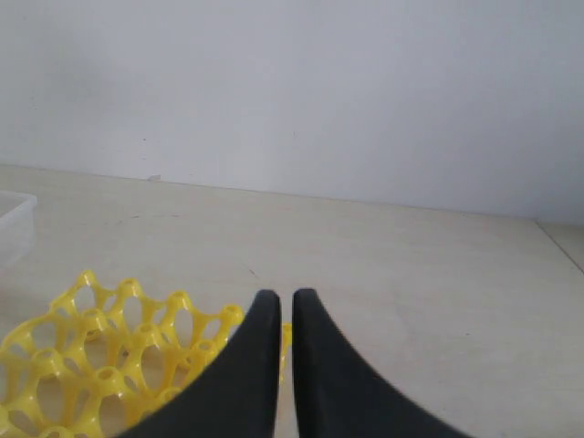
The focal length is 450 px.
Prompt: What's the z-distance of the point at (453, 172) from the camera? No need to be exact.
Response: 67 cm from the camera.

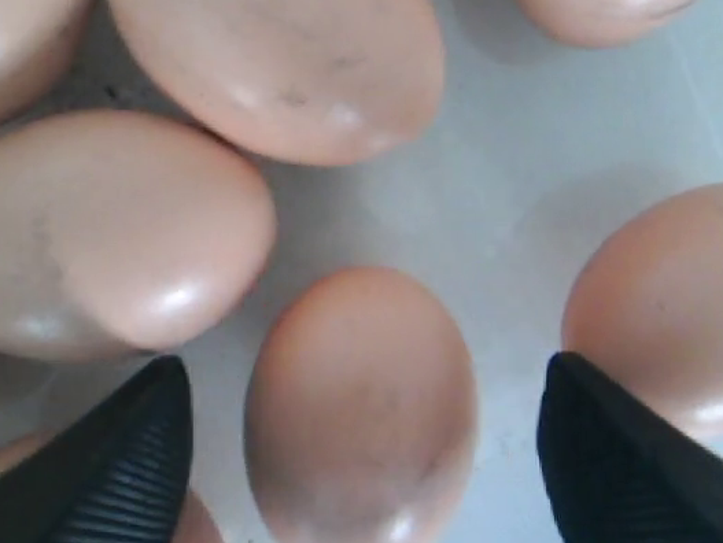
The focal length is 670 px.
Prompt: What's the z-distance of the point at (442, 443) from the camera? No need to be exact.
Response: 10 cm from the camera.

